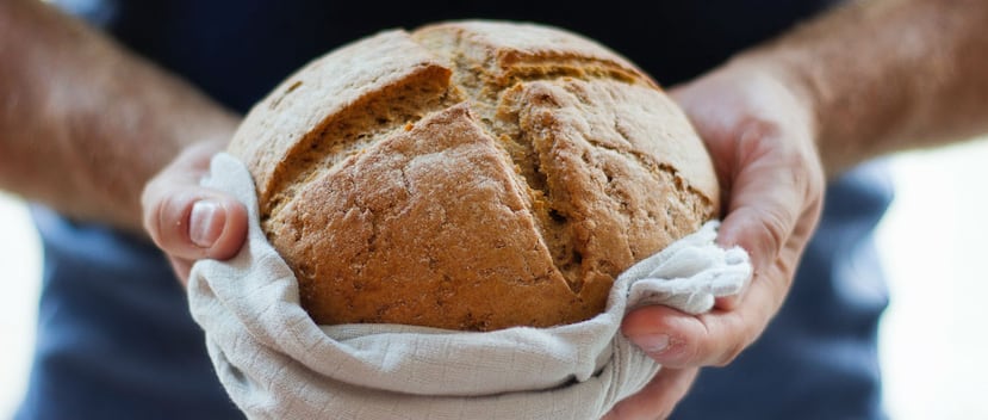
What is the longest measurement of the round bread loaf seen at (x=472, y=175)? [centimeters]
19.5

